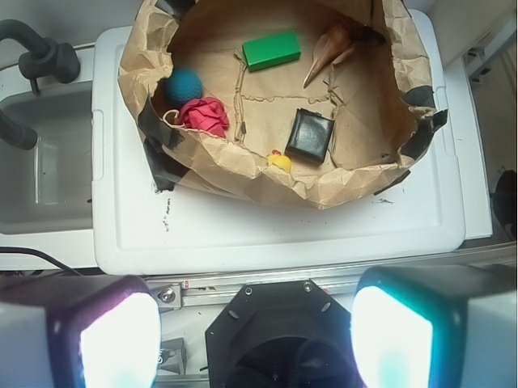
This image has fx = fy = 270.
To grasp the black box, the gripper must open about 4.1 cm.
